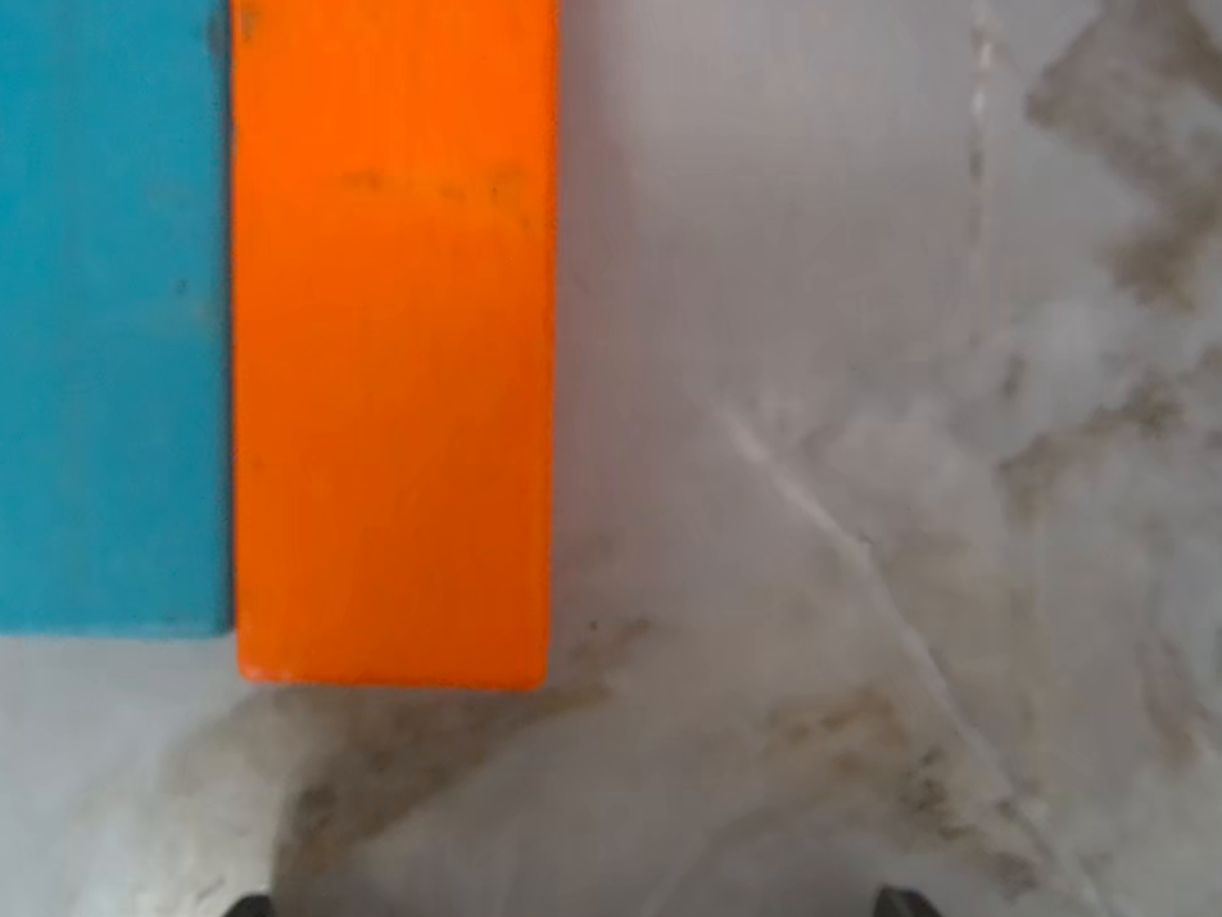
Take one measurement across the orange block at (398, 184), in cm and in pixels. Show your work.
True size: about 2.9 cm
Edges: (231, 182), (555, 186)
Size in the image = sqrt((555 - 231)^2 + (186 - 182)^2) = 324 px
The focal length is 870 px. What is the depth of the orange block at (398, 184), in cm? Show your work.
Distance = focal length * true size / size in the image = 870 * 2.9 / 324 = 7.8 cm
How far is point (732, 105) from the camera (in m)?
0.091
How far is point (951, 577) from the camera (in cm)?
9.4
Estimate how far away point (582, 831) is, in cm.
9.7
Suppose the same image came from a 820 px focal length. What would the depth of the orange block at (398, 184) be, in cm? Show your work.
Distance = focal length * true size / size in the image = 820 * 2.9 / 324 = 7.3 cm
